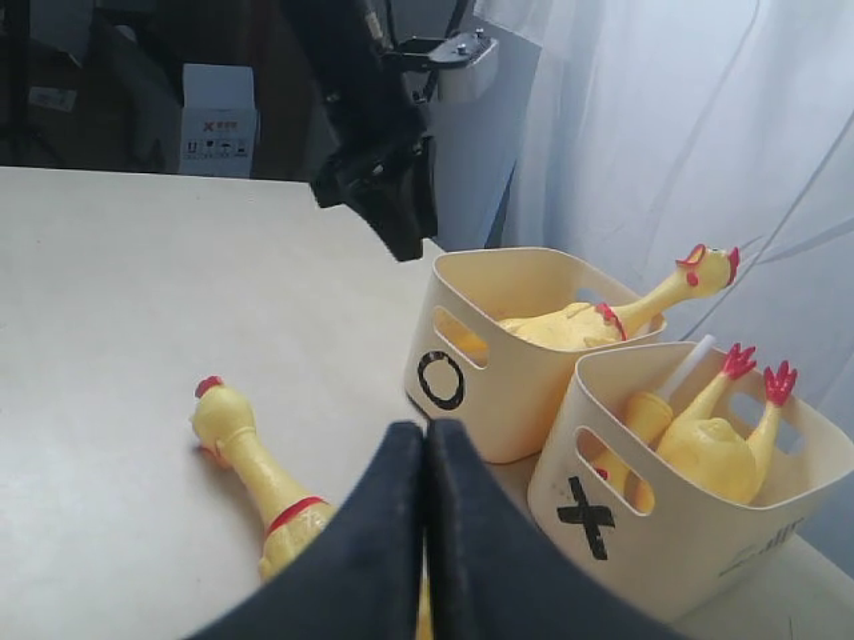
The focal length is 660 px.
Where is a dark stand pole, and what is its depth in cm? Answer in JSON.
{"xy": [22, 134], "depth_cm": 171.4}
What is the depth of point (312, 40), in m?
0.356
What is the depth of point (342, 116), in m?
0.382
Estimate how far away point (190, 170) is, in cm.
171.3
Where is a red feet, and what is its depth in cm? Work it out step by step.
Position in the image: (778, 383)
Opposite edges: (781, 364), (781, 406)
Span in pixels = 406 - 364 = 42 px
Physical span ≈ 4.1 cm
Depth = focal length × physical span / span in pixels = 660 × 4.1 / 42 = 64.4 cm
